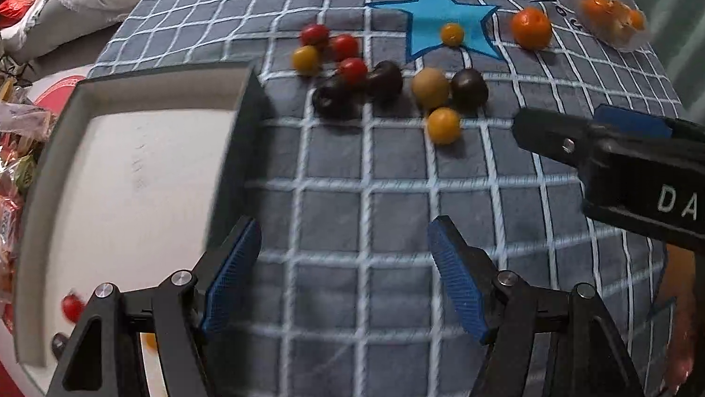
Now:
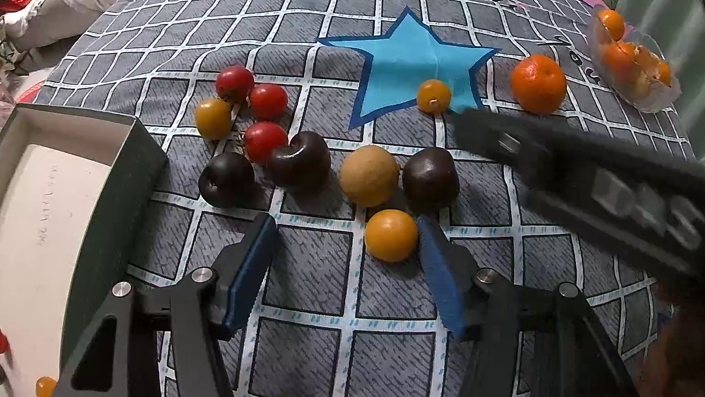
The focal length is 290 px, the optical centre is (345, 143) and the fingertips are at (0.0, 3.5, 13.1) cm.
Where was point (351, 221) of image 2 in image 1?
[422, 118]
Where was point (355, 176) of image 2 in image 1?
[424, 86]
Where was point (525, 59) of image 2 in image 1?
[520, 12]
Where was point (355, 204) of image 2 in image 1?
[423, 106]
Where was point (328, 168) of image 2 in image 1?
[402, 85]
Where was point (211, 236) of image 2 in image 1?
[323, 140]
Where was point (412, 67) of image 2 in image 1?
[441, 20]
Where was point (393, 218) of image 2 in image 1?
[446, 112]
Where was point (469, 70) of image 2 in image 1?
[480, 21]
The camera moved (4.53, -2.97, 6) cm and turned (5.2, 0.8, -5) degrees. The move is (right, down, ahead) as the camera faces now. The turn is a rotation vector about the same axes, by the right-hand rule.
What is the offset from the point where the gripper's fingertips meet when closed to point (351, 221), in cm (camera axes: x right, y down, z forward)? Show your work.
In image 1: (422, 118)
Lens distortion: small
Corrected for the turn = (422, 118) rotated by (-5.2, -0.8, 5) degrees = (418, 151)
Shift in y = 151 - 221 = -70 px
Pixels from centre = 151 - 143 = 8 px
Depth = (focal length × move down - pixels from centre × move ahead) / shift = (290 × (-2.97) - 8 × 6) / (-70) = (-861.3 - 48) / (-70) = -909.3 / (-70) = 13.0 cm
Right of the camera = (x - centre x) × depth / focal length = (351 - 345) × 13.0 / 290 = 0.3 cm
Down from the camera = (y - centre y) × depth / focal length = (221 - 143) × 13.0 / 290 = 3.5 cm
From the fingertips = (right, down, depth) - fingertips = (0.3, 3.5, 13.0) - (0.0, 3.5, 13.1) = (0.3, 0.0, -0.1) cm
Between the fingers? yes
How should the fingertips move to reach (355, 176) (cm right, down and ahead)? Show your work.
In image 1: (424, 86)
Lens distortion: small
Corrected for the turn = (424, 86) rotated by (-5.2, -0.8, 5) degrees = (422, 120)
Shift in x = 422 - 355 = 67 px
Pixels from centre = 422 - 345 = 77 px
Depth = (focal length × move right - pixels from centre × move ahead) / shift = (290 × 4.53 - 77 × 6) / 67 = (1313.7 - 462) / 67 = 851.7 / 67 = 12.7 cm
Right of the camera = (x - centre x) × depth / focal length = (355 - 345) × 12.7 / 290 = 0.4 cm
Down from the camera = (y - centre y) × depth / focal length = (176 - 143) × 12.7 / 290 = 1.4 cm
From the fingertips = (right, down, depth) - fingertips = (0.4, 1.4, 12.7) - (0.0, 3.5, 13.1) = (0.4, -2.1, -0.4) cm
Between the fingers? no
